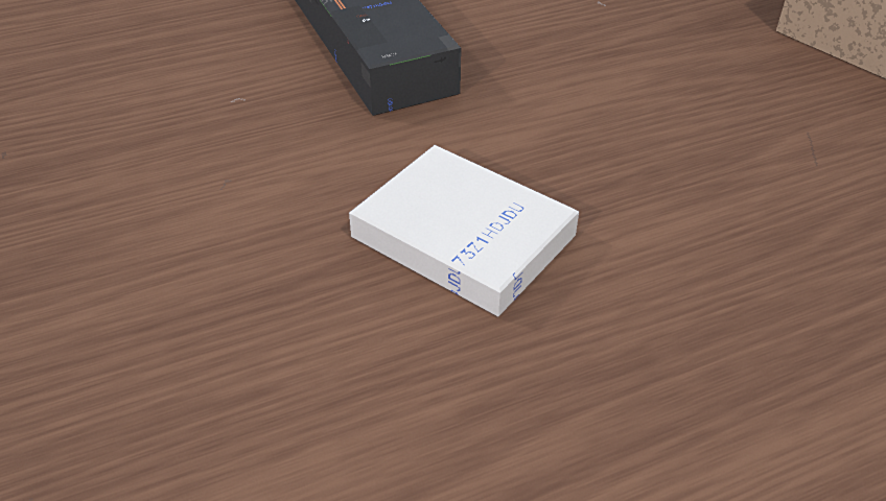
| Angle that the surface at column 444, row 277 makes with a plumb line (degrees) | 0 |
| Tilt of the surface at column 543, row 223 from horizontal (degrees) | 0 |
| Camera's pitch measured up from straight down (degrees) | 46 |
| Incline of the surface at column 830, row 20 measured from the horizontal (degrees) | 90 |
